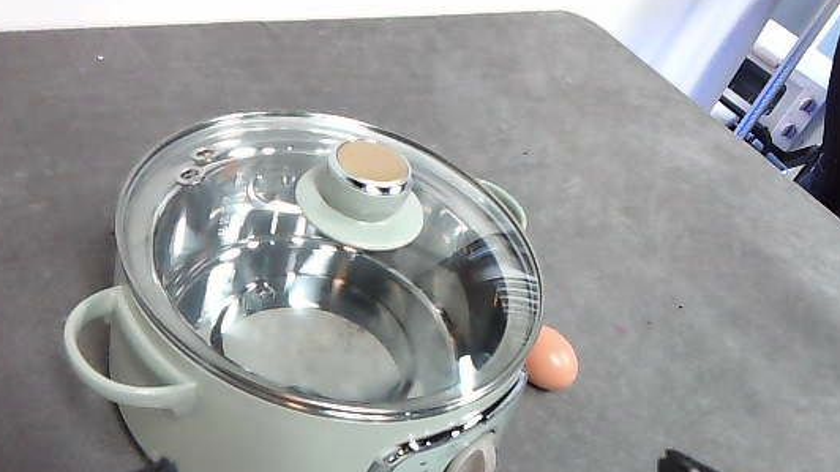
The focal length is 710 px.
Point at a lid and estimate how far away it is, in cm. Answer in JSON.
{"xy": [318, 258], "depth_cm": 50.1}
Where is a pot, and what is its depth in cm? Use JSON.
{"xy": [321, 308], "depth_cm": 52.5}
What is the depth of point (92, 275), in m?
0.511
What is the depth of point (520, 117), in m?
0.850
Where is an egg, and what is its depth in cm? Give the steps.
Pixel: (553, 365)
Endpoints: (541, 387), (565, 339)
Span in the image = √((565 − 541)² + (387 − 339)²) = 54 px
True span ≈ 4.2 cm
Depth = focal length × true span / span in the image = 710 × 4.2 / 54 = 55.2 cm
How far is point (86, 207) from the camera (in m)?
0.551
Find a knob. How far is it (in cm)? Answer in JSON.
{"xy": [472, 466], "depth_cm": 37.4}
